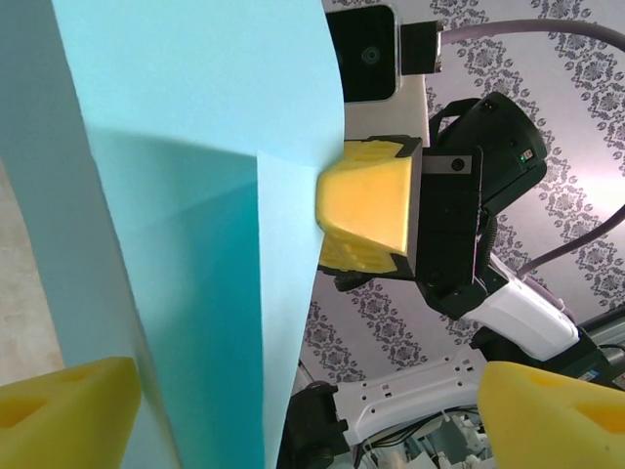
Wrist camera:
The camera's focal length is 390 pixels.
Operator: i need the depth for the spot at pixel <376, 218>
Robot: 12.0 centimeters
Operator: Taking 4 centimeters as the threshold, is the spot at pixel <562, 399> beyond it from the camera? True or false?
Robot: true
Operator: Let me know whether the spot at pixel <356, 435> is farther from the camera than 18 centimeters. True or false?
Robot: true
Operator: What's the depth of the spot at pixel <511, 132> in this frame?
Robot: 22.7 centimeters
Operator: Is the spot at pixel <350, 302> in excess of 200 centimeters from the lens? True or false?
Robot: false
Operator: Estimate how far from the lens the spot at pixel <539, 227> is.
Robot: 69.9 centimeters
